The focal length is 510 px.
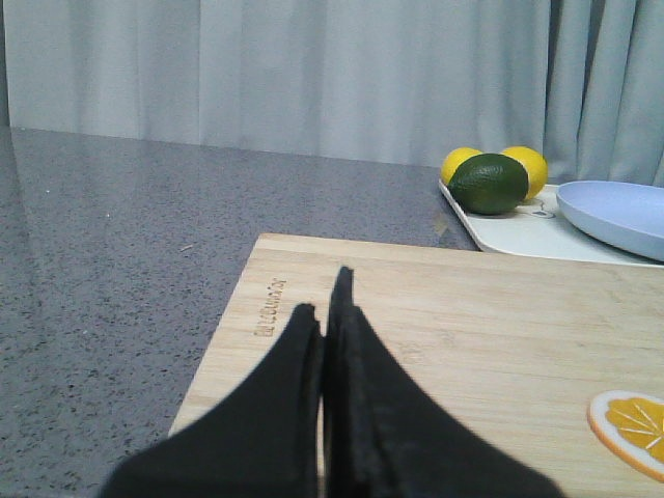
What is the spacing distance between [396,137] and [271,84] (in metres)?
0.202

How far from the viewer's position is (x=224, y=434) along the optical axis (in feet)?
0.217

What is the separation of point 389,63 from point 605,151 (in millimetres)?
356

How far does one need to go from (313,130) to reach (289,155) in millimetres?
52

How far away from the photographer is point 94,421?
225 millimetres

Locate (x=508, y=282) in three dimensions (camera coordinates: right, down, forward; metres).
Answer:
(0.125, 0.040, 0.364)

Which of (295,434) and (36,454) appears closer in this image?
(295,434)

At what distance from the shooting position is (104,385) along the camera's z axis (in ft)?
0.812

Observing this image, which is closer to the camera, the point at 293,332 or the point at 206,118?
the point at 293,332

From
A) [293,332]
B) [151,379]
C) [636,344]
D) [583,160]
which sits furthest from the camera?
[583,160]

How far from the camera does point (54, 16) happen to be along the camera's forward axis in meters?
0.708

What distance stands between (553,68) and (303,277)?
22.73 inches

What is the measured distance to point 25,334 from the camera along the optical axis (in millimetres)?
282

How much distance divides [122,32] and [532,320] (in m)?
0.665

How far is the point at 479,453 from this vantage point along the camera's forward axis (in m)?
0.065

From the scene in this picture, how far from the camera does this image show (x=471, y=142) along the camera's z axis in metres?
0.775

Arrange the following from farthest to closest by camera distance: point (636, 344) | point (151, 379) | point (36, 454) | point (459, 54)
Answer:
point (459, 54), point (636, 344), point (151, 379), point (36, 454)

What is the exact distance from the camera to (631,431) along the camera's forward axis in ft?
0.723

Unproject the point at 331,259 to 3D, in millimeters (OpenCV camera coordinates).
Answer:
(-1, 25, 374)

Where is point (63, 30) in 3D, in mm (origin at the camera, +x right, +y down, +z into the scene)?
(-375, -273, 716)

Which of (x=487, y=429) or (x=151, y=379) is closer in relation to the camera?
(x=487, y=429)

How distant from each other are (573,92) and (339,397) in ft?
2.509

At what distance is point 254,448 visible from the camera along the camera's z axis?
0.207 feet
